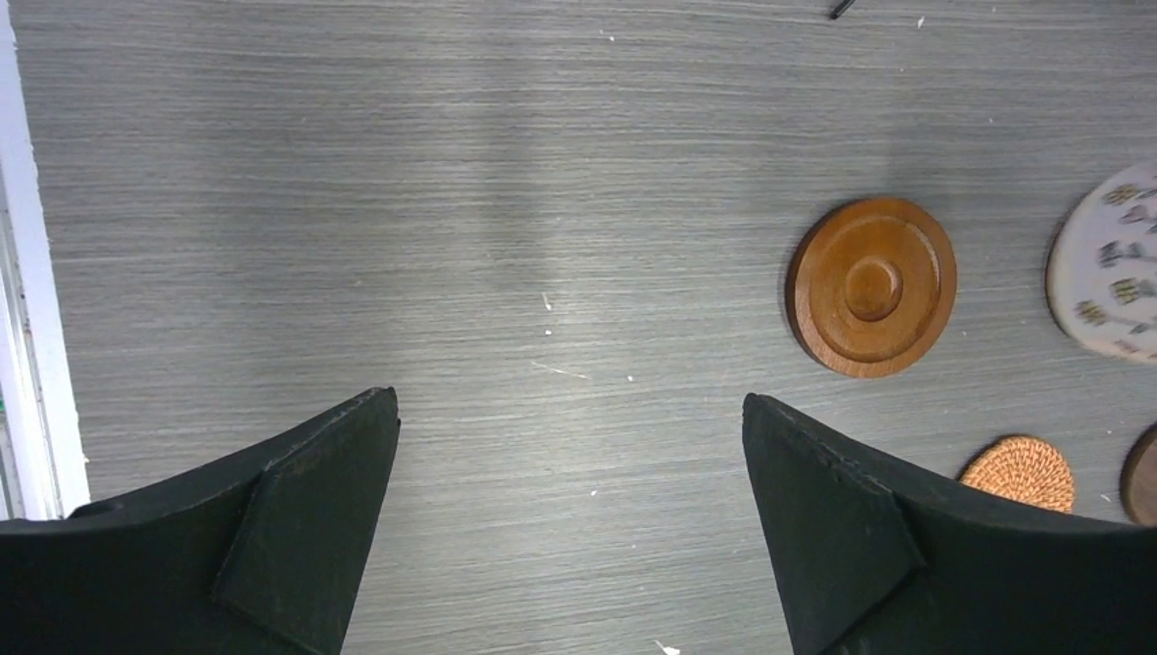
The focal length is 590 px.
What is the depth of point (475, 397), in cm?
33.3
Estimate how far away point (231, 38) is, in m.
0.28
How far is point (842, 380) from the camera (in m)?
0.37
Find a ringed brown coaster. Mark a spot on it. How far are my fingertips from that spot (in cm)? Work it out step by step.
Where the fingertips would meet: at (568, 402), depth ≈ 14.9 cm
Ringed brown coaster: at (873, 266), depth ≈ 35.3 cm
Forward = object depth − fingertip depth = 35.3 − 14.9 = 20.4 cm
Right of the fingertips ≈ 18.0 cm
Down from the fingertips ≈ -5.7 cm
Distance = √(forward² + right² + down²) = √(20.4² + 18.0² + (-5.7)²) = 27.8 cm
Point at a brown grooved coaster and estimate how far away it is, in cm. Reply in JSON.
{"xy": [1138, 476], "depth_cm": 41.7}
